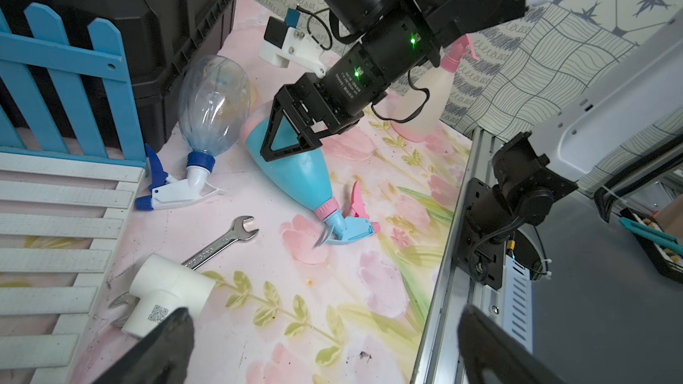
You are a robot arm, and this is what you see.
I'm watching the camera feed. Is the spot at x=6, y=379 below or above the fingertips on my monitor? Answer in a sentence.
In the photo, the spot at x=6, y=379 is below the fingertips.
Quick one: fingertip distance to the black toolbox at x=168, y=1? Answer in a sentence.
That's about 322 mm.
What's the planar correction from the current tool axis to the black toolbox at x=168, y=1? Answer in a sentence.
Shift 161 mm to the left and 100 mm up.
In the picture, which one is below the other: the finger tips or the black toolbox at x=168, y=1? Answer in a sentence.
In the picture, the finger tips are below the black toolbox at x=168, y=1.
